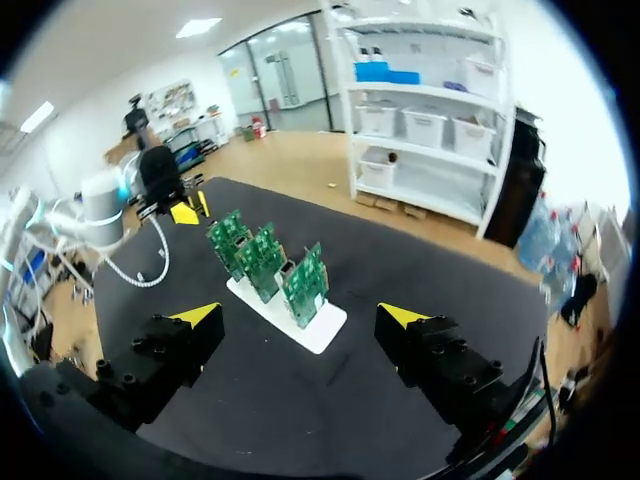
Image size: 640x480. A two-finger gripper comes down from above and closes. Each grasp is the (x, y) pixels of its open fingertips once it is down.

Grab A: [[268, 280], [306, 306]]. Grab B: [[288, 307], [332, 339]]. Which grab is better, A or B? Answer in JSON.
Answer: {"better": "A", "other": "misses"}

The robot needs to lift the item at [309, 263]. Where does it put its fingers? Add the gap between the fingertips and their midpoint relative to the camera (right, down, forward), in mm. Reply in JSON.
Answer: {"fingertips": [[278, 301], [326, 253]], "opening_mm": 79, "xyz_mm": [-3, 48, 227]}

